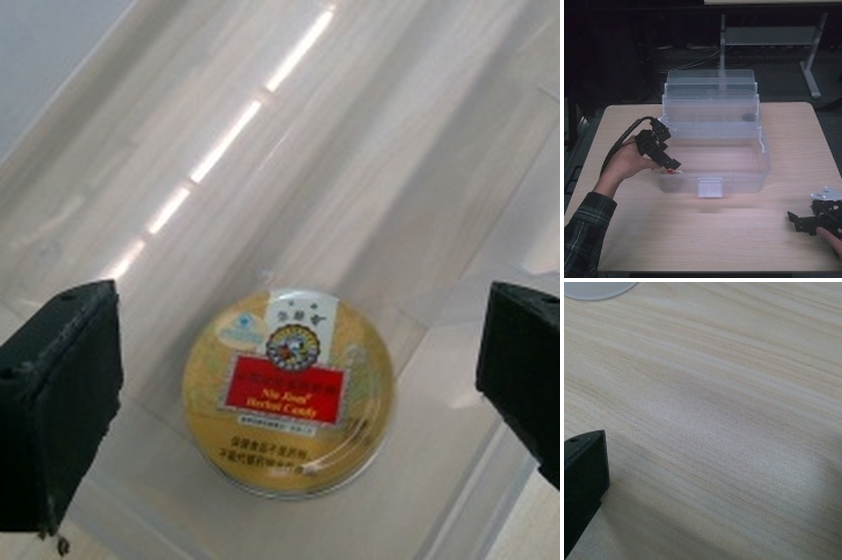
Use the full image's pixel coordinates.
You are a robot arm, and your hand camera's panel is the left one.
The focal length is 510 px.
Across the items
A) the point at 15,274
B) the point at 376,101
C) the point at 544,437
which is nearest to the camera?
the point at 544,437

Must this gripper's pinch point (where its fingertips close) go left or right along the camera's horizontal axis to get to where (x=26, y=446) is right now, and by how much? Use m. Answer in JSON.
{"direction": "left", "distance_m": 0.037}

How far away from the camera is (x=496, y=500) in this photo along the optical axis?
203 mm

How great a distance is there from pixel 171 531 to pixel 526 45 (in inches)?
10.34

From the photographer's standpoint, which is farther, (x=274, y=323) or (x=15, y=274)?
(x=15, y=274)

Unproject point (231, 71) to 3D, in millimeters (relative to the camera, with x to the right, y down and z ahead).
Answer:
(-22, -94, 228)

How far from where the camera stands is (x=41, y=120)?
0.217m

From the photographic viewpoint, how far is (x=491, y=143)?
0.229 metres

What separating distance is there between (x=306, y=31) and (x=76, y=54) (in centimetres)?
10.6

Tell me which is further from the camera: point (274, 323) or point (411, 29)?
point (411, 29)

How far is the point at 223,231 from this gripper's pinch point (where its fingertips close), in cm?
10.7

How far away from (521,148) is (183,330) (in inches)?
6.65

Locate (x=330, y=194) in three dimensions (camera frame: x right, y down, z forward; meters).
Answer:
(0.021, -0.037, 0.220)

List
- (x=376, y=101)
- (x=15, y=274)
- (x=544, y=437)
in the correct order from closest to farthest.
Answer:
(x=544, y=437) → (x=15, y=274) → (x=376, y=101)

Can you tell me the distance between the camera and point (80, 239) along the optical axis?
0.209 meters

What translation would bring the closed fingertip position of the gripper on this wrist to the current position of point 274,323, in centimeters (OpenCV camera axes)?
(-0.7, 0.8, 7.0)

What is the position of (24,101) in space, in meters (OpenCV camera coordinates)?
(-0.113, -0.079, 0.218)

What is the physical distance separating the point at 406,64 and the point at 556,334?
0.187 metres

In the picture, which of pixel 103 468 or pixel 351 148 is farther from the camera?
pixel 351 148

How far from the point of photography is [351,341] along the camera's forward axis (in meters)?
0.183

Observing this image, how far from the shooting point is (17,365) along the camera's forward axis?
0.219 ft

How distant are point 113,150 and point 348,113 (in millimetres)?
105

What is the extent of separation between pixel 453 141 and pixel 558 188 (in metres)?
0.050

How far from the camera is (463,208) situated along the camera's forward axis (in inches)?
8.77

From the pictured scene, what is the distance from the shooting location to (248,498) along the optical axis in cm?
19.6

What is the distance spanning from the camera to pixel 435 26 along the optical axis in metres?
0.239

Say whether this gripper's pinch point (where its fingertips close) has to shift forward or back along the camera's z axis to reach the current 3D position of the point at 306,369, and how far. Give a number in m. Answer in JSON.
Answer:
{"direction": "forward", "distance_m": 0.066}
